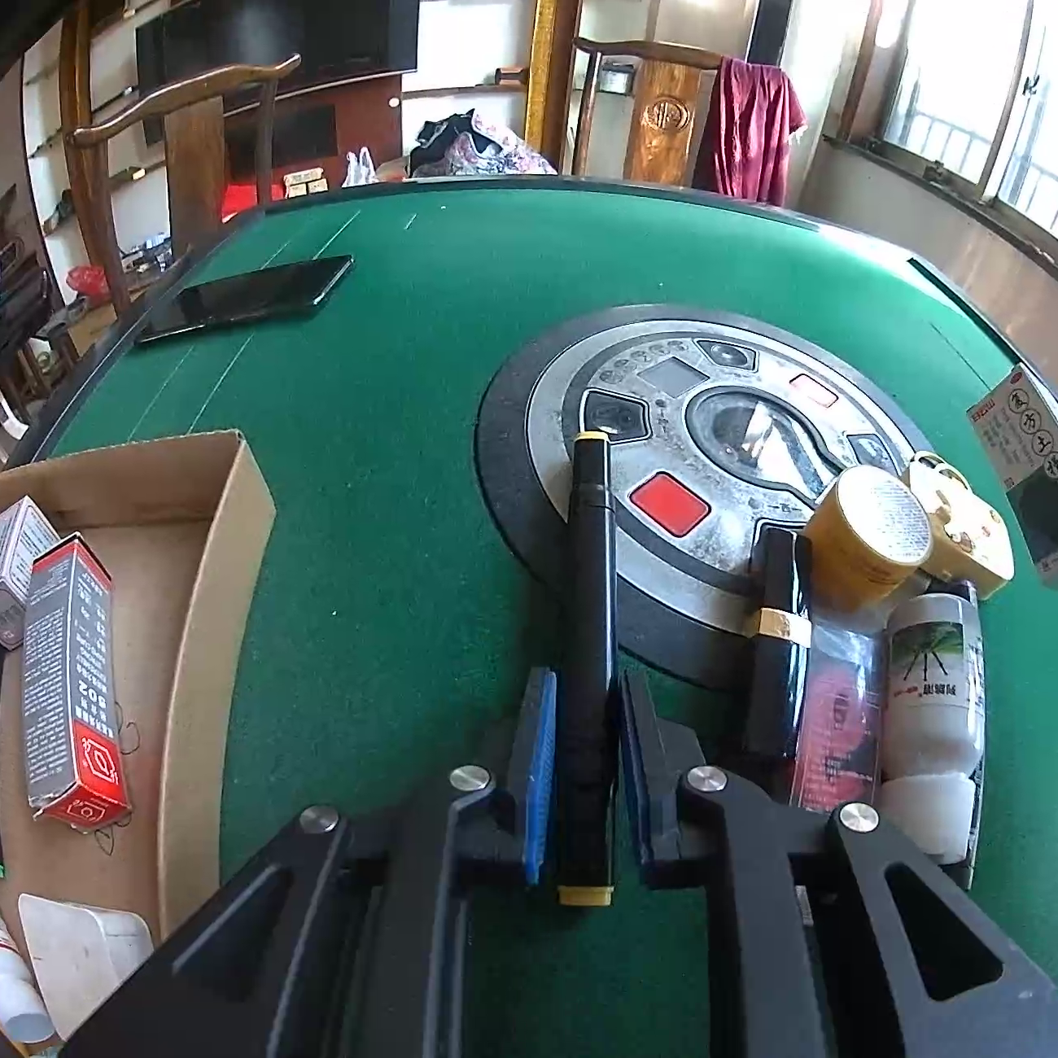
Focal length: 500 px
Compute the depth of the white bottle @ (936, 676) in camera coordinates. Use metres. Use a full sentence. In camera coordinates, the white bottle @ (936, 676) has a depth of 0.110 metres.
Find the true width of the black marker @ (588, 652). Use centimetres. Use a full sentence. In reality, the black marker @ (588, 652) is 1.3 centimetres wide.
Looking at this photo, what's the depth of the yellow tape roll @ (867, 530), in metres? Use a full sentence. The yellow tape roll @ (867, 530) is at a depth of 0.131 metres.
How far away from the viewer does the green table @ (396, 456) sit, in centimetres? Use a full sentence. The camera is separated from the green table @ (396, 456) by 17.6 centimetres.
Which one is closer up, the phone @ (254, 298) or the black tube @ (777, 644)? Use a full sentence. Of the two, the phone @ (254, 298) and the black tube @ (777, 644), the one nearest the camera is the black tube.
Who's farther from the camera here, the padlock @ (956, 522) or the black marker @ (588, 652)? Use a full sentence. From the camera's viewpoint, the farther of the padlock @ (956, 522) and the black marker @ (588, 652) is the padlock.
